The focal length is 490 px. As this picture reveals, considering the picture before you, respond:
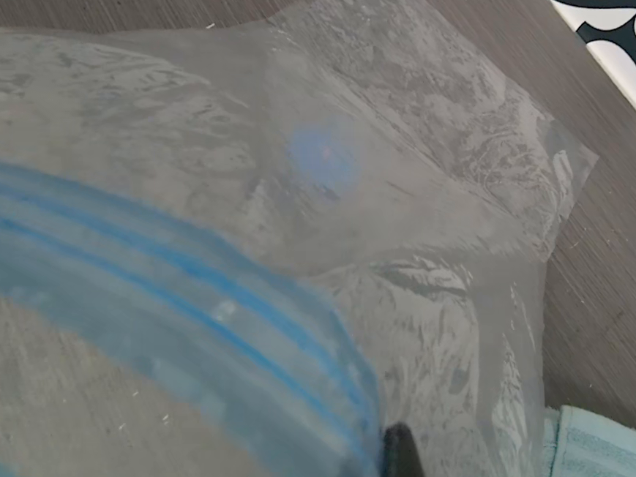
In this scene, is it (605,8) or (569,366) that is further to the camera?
(605,8)

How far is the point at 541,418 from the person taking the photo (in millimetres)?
330

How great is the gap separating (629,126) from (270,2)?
37.3 centimetres

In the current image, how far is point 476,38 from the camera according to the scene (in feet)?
1.500

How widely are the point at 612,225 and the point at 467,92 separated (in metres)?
0.172

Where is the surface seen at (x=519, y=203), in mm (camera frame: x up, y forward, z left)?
(28, 401, -173)

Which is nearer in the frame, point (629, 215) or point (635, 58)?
point (629, 215)

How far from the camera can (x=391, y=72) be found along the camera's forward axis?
0.423 meters

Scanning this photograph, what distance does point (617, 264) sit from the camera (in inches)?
15.63

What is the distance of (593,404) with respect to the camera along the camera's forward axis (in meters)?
0.354

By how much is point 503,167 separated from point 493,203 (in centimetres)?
4.0

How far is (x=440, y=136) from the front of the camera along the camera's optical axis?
1.360 ft

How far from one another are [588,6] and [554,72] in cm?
12.6

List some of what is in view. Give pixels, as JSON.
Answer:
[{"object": "round blue valve cap", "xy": [320, 158]}]

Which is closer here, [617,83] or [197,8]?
[197,8]

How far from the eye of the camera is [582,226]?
1.324ft

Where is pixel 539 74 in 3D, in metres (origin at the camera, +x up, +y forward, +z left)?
(0.154, 0.458, -0.224)

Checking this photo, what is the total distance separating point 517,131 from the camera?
0.428 metres
